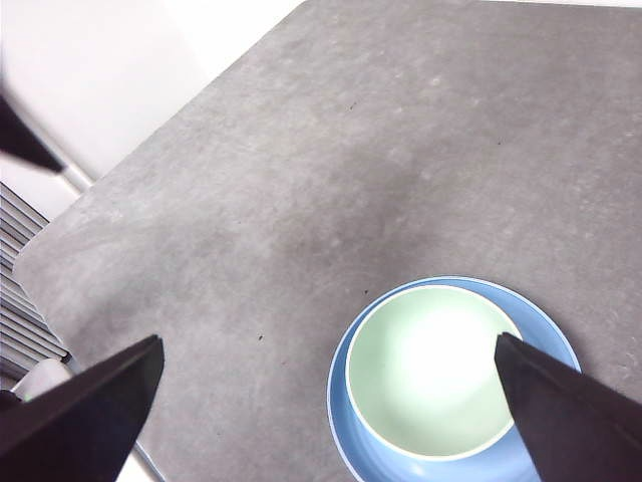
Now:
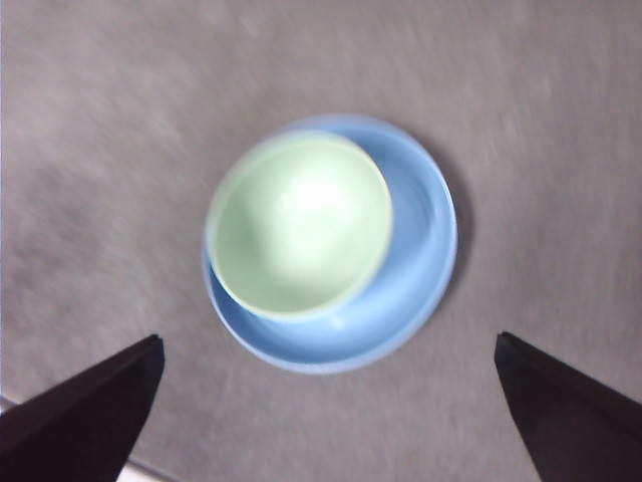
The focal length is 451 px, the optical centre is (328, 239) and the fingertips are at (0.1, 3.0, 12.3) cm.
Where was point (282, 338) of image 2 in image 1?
[378, 469]
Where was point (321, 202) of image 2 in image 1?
[452, 351]
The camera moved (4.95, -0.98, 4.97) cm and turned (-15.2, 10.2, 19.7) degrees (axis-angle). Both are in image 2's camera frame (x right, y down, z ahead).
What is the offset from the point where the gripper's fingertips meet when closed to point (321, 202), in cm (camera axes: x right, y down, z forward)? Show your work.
In image 1: (452, 351)
Lens distortion: small
With the camera's turn undone = (452, 351) rotated by (15.2, -10.2, -19.7) degrees = (377, 197)
Shift in x = 377 − 321 = 56 px
Pixels from centre = 377 − 328 = 49 px
Depth = (focal length × move right − pixels from centre × move ahead) ÷ shift = (451 × 4.95 − 49 × 4.97) ÷ 56 = (2232.45 − 243.53) ÷ 56 = 1988.92 ÷ 56 = 35.5 cm
Right of the camera = (x − centre x) × depth ÷ focal length = (321 − 328) × 35.5 ÷ 451 = -0.6 cm
Down from the camera = (y − centre y) × depth ÷ focal length = (202 − 239) × 35.5 ÷ 451 = -2.9 cm
Offset = (right, down, depth) − fingertips = (-0.6, -2.9, 35.5) − (0.1, 3.0, 12.3) = (-0.7, -5.9, 23.2) cm
Between the fingers? no
